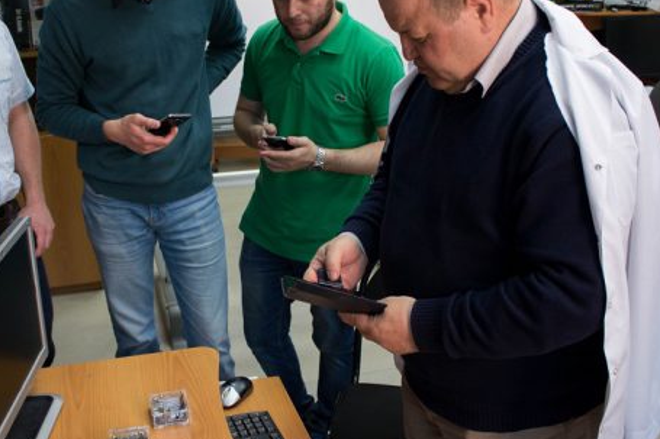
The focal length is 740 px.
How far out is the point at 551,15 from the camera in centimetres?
119

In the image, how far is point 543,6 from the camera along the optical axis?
1.21m

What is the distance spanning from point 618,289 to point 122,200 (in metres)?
1.27

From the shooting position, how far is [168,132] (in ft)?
5.96

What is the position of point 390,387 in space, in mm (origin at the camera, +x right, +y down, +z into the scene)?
(160, 447, 2001)

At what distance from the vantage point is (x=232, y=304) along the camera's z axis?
11.3ft

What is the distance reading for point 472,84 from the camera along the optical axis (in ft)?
3.96

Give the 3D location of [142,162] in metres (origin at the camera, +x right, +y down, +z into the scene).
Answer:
(-0.49, -0.15, 1.88)

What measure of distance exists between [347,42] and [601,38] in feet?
11.6

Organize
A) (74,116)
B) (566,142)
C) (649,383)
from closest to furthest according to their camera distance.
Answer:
(566,142) → (649,383) → (74,116)

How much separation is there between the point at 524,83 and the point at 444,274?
0.34 metres

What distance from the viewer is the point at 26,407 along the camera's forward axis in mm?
1412

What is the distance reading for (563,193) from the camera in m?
1.09

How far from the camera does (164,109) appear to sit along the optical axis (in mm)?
1893

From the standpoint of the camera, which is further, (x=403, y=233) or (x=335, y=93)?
(x=335, y=93)

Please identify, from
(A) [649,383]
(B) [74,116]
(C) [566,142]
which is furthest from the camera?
(B) [74,116]

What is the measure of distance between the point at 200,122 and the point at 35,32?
190cm

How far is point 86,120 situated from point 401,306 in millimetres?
1006

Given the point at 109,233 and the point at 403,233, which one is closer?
the point at 403,233

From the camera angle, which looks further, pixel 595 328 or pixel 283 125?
pixel 283 125

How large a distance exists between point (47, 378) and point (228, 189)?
3651 millimetres

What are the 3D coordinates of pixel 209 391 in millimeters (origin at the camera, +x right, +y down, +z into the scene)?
(-241, 344, 1479)

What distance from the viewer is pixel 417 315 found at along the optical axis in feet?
4.05
